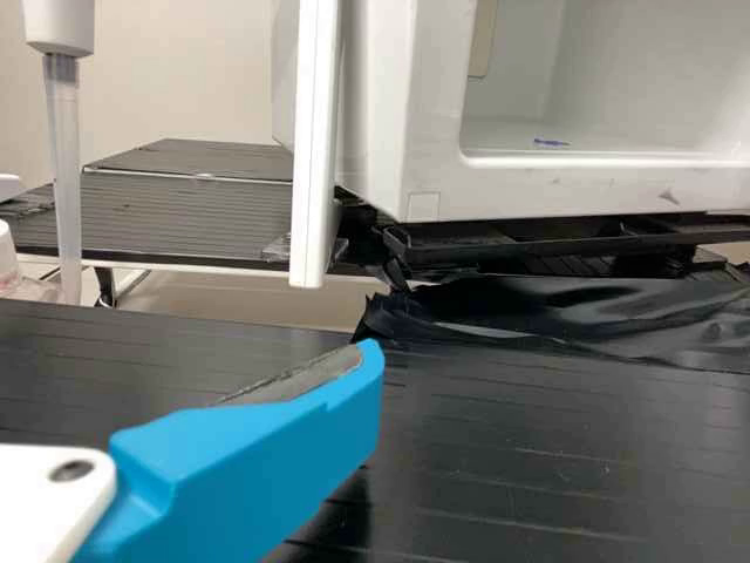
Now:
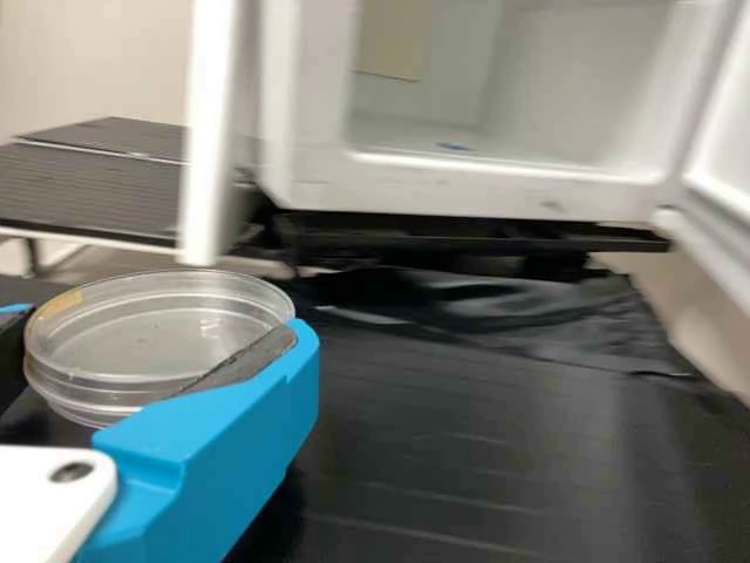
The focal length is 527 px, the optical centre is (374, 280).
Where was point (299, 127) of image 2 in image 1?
[411, 136]
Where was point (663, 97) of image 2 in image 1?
out of view
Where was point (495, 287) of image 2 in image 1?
[609, 289]
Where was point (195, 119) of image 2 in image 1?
[298, 137]
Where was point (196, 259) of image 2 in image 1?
[306, 281]
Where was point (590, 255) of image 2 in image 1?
[702, 247]
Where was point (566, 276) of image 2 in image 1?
[678, 271]
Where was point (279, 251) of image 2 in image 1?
[375, 267]
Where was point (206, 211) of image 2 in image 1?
[314, 231]
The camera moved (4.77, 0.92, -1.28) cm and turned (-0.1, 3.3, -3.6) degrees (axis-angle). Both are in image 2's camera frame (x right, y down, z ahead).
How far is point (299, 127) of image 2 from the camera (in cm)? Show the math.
In image 1: (411, 136)
Lens distortion: small
With the camera's turn undone = (411, 136) rotated by (0.1, -3.3, 3.6) degrees = (390, 137)
Disparity in x = 390 − 299 = 91 px
Pixels from centre = 390 − 374 = 16 px
Depth = (focal length × move right − pixels from centre × move ahead) ÷ disparity = (527 × 4.77 − 16 × (-1.28)) ÷ 91 = (2513.79 − (-20.48)) ÷ 91 = 2534.27 ÷ 91 = 27.8 cm
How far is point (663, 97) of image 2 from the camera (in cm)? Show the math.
In image 1: out of view, so can't triangulate
Depth ≈ 37.6 cm
